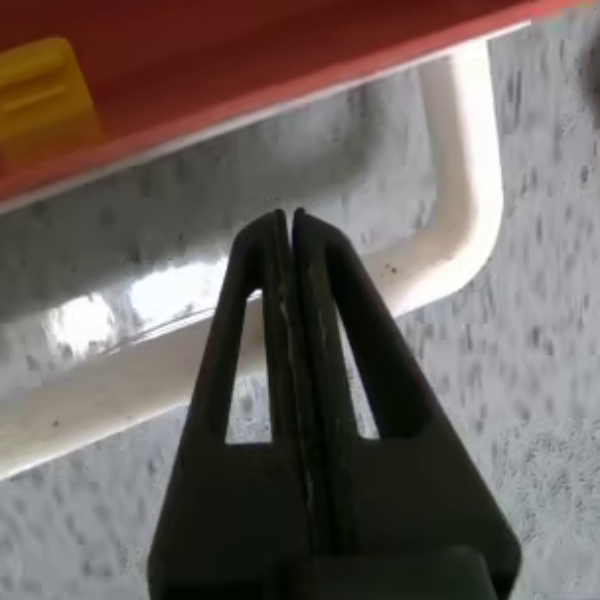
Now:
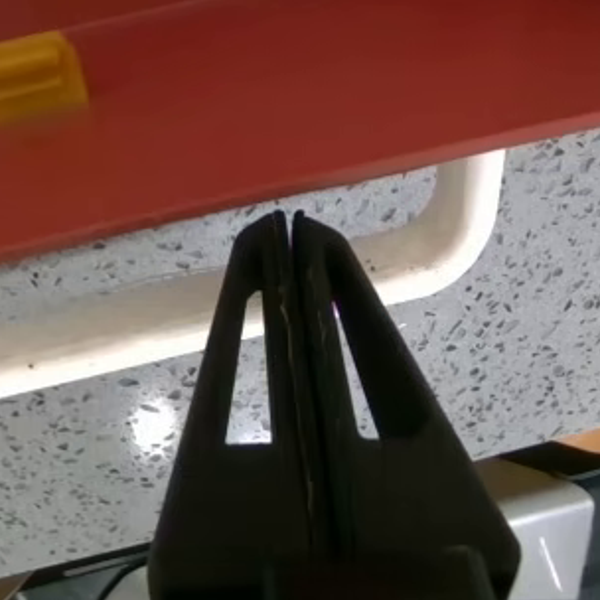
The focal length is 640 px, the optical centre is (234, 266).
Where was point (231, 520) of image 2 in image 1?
on the gripper
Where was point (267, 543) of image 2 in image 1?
on the gripper
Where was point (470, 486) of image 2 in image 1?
on the gripper
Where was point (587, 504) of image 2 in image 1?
out of view
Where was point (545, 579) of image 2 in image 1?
out of view
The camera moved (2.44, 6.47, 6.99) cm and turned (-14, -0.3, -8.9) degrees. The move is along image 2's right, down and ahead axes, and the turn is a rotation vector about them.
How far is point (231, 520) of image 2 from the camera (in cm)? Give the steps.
Match in image 1: it moves with the camera, so can't triangulate
Depth ~ 6.7 cm
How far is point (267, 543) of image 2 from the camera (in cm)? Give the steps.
Match in image 1: it moves with the camera, so can't triangulate
Depth ~ 6.4 cm
